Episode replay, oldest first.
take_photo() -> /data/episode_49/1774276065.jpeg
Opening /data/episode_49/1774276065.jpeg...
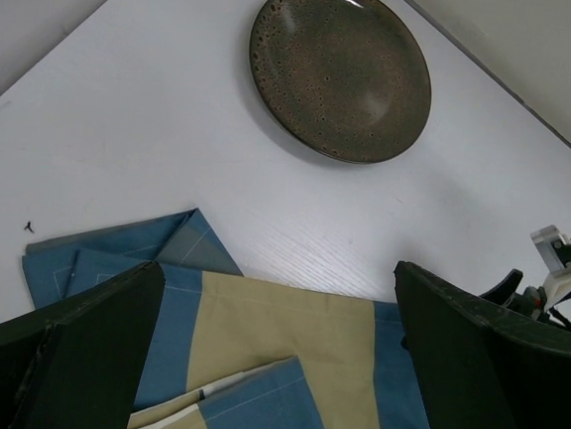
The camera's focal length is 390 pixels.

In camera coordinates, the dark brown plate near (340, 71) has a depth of four hundred eighty-four millimetres.
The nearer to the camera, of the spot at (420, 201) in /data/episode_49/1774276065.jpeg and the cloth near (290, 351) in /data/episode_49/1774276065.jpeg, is the cloth near (290, 351) in /data/episode_49/1774276065.jpeg.
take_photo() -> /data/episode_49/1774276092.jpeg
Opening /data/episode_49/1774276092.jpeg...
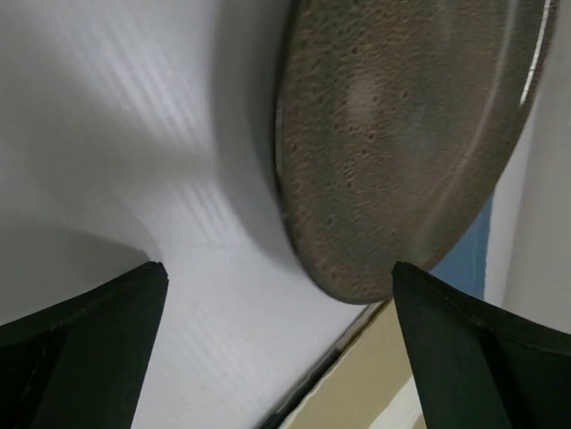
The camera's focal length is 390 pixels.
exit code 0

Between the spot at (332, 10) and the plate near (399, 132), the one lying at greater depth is the plate near (399, 132).
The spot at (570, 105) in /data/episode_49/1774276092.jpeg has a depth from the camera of three hundred fifty-nine millimetres.
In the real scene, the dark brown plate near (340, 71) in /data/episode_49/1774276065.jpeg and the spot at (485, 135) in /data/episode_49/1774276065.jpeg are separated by two hundred thirty-three millimetres, point to point.
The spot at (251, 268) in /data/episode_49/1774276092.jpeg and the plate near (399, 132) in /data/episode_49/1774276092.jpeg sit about one hundred nine millimetres from each other.
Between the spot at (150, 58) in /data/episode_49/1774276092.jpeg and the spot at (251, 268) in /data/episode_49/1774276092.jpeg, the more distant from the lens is the spot at (251, 268) in /data/episode_49/1774276092.jpeg.
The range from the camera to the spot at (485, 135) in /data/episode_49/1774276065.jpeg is five hundred forty-five millimetres.
